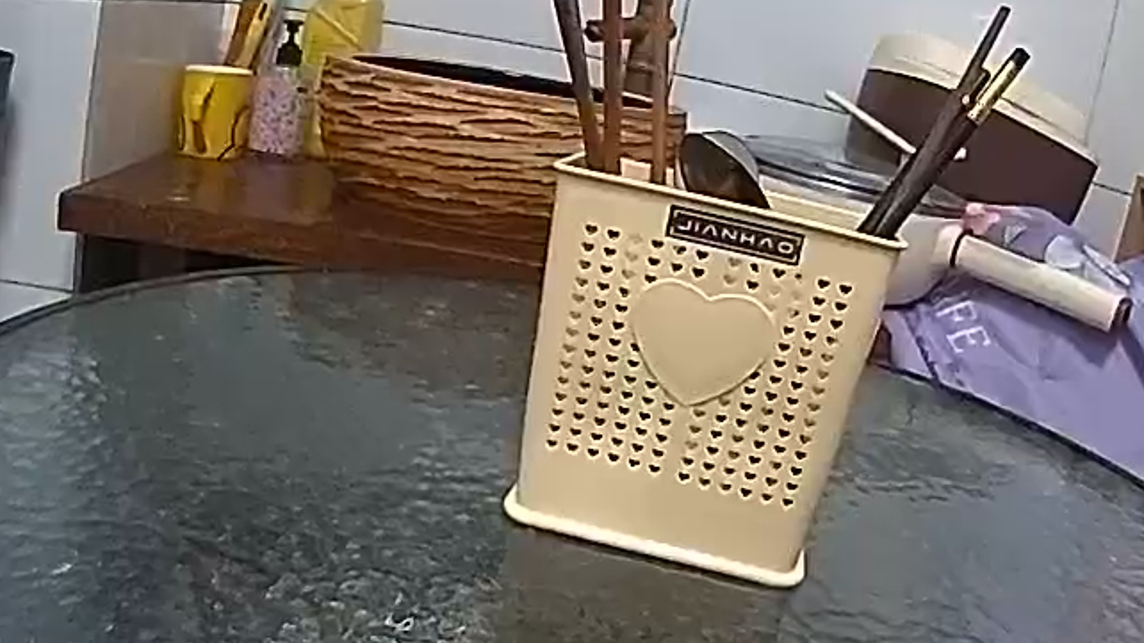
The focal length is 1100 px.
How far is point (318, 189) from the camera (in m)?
1.104
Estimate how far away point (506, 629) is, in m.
0.400
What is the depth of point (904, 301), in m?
1.049
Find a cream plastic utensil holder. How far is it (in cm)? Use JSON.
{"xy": [701, 351], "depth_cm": 43.5}
